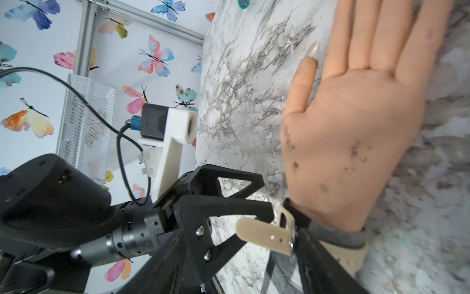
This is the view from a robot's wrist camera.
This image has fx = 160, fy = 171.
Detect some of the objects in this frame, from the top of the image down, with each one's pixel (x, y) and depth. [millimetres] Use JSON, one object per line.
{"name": "white mesh basket", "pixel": [83, 142], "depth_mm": 539}
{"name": "silicone mannequin hand", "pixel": [340, 151], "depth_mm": 106}

